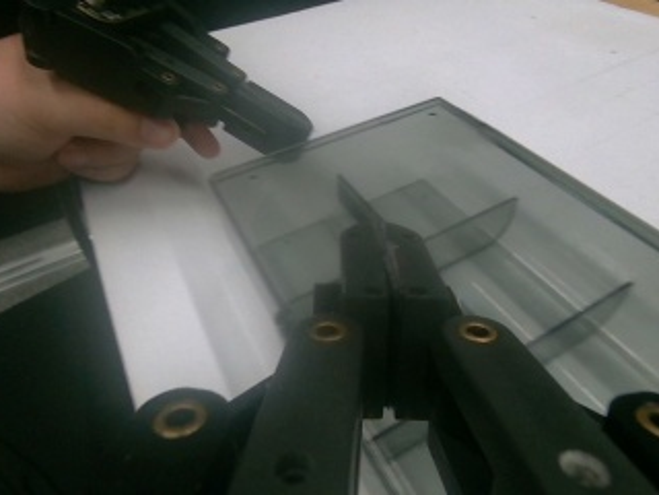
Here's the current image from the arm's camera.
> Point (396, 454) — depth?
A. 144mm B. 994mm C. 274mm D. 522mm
A
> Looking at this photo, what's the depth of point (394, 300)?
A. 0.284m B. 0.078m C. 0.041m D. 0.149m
B
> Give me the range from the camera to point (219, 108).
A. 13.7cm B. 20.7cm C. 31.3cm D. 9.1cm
B
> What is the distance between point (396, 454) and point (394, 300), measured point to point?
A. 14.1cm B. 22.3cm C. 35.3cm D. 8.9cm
D
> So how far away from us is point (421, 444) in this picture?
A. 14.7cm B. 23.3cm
A
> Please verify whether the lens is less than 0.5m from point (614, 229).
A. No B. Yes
B
